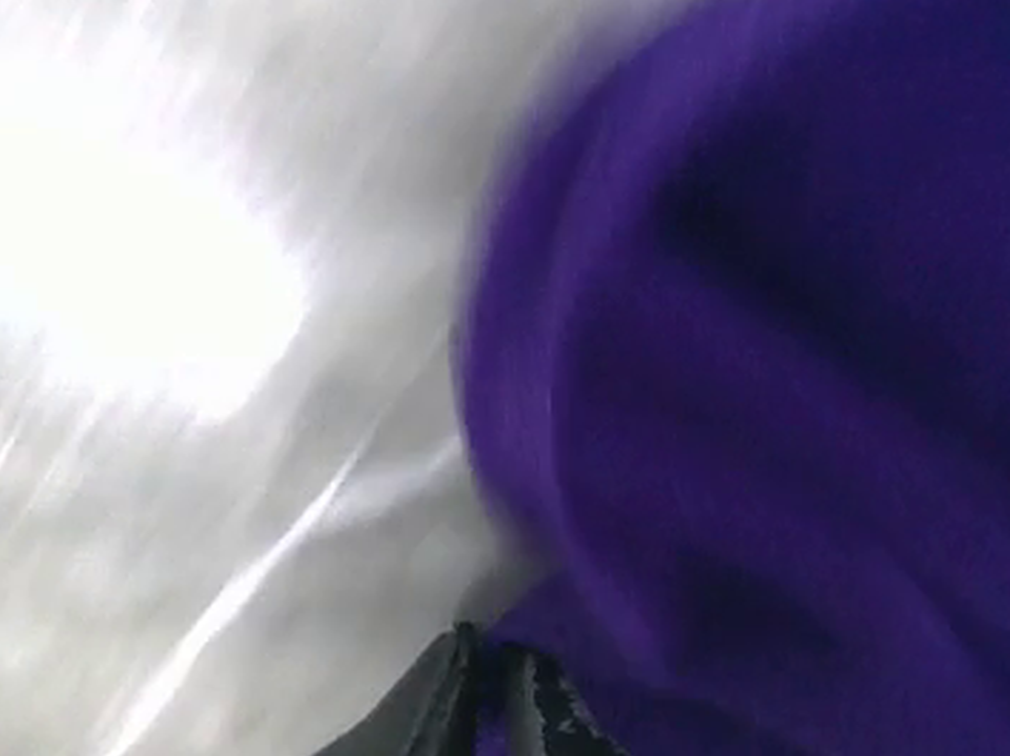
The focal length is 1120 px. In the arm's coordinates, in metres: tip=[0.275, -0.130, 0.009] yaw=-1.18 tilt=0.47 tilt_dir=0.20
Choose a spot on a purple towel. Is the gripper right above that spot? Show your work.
Purple towel: pixel (960, 329)
Going straight down, the gripper lands at: (490, 656)
Offset right in the image ≈ 0.055 m
Offset up in the image ≈ 0.044 m
Image right, in the arm's axes = (cos(yaw), sin(yaw)) = (cos(-1.18), sin(-1.18)) = (0.381, -0.925)
Image up, in the arm's axes = (-sin(yaw), cos(yaw)) = (0.925, 0.381)
Move = offset right × image right + offset up × image up = 0.055 × (0.381, -0.925) + 0.044 × (0.925, 0.381) = (0.062, -0.034) m
Goal = tip + move = (0.275, -0.130) + (0.062, -0.034) = (0.337, -0.164) m
Distance to move = √(0.062² + (-0.034)²) = 0.071 m
Lined up (within 0.02 m)? 0.071 ≥ 0.02, so no
